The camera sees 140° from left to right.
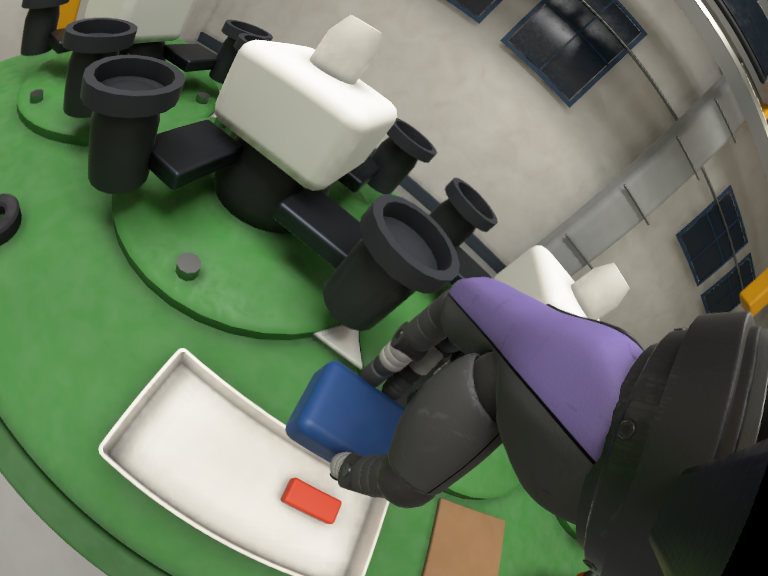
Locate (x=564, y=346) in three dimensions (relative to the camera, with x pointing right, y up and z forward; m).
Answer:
(0.040, -0.013, 0.060)

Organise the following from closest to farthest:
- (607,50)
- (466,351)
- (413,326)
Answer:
(466,351), (413,326), (607,50)

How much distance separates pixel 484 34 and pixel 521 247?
2.420m

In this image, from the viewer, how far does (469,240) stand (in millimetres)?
3543

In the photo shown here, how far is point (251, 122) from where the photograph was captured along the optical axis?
0.406m

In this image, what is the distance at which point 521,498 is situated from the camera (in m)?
0.596

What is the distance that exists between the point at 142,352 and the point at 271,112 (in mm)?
389

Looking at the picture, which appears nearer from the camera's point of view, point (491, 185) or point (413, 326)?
point (413, 326)

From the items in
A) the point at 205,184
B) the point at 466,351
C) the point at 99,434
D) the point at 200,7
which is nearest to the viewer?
the point at 466,351

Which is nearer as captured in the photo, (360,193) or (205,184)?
(205,184)

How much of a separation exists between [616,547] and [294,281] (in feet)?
1.810

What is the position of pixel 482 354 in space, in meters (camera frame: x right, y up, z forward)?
(0.030, -0.020, 0.090)

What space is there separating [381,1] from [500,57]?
135.5 cm

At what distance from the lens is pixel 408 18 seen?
233.3 cm

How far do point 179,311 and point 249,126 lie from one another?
11.97 inches

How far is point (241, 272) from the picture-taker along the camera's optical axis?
0.479 metres

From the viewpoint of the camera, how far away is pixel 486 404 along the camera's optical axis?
74 millimetres

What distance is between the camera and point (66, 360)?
0.251 meters

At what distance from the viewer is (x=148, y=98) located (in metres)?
0.242

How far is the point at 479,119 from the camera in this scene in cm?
278.8

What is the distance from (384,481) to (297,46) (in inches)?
24.23

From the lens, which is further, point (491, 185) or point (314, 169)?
point (491, 185)

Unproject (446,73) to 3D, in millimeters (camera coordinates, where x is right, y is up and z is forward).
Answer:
(629, 2158, 2600)
